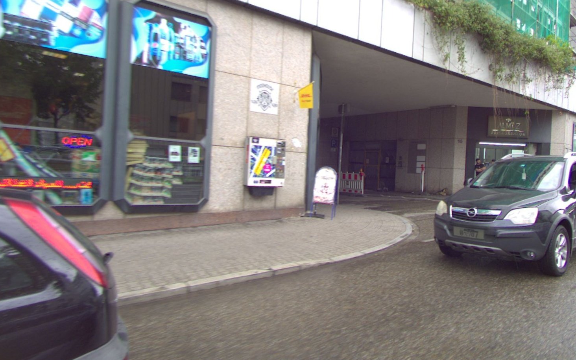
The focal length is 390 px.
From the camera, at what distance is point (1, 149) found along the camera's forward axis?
20.5 ft

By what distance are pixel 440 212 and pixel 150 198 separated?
5.16m

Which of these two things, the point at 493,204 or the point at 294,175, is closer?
the point at 493,204

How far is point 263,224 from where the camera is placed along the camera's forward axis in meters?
8.45

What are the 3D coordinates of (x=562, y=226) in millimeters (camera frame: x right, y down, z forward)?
(3779, 621, 5183)

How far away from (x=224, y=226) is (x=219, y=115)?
2.22m

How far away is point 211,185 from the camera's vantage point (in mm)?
8237

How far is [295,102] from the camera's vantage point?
9.29 meters

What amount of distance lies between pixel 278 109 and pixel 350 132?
51.0ft

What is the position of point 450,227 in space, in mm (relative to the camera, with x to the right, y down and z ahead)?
(2385, 668, 5605)

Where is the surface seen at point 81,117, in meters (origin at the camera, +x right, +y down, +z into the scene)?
(-3.45, -1.02, 6.75)

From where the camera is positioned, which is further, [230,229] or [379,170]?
[379,170]

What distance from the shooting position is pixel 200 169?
796cm

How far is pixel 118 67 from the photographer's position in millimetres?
7130

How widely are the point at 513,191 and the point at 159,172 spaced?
20.0 feet

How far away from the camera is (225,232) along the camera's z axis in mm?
7597

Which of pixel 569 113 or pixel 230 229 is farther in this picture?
pixel 569 113

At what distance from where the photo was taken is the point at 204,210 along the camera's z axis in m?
8.16

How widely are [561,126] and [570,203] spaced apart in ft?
51.5

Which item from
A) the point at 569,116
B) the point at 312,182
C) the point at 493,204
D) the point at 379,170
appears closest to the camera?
the point at 493,204

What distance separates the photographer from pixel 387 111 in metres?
21.7

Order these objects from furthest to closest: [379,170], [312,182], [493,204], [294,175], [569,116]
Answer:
[379,170] > [569,116] > [312,182] > [294,175] > [493,204]

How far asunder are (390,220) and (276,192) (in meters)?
3.10
